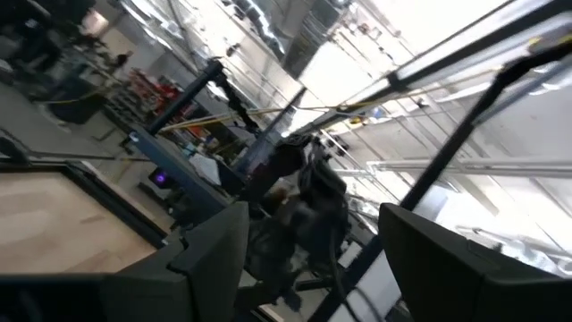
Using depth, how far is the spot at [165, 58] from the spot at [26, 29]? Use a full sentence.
Measured point to point, the spot at [165, 58] and the spot at [26, 29] are 1.02 m apart.

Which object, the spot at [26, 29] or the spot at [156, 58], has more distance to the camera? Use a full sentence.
Between the spot at [26, 29] and the spot at [156, 58], the greater distance from the camera belongs to the spot at [156, 58].

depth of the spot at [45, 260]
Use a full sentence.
Relative to the camera, the spot at [45, 260] sits at a depth of 0.34 m.

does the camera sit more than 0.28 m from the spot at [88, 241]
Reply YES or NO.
YES.

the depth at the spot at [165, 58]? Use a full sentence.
From the lens, the spot at [165, 58] is about 2.79 m away.

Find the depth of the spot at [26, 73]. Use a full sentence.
Looking through the camera, the spot at [26, 73] is about 1.99 m away.

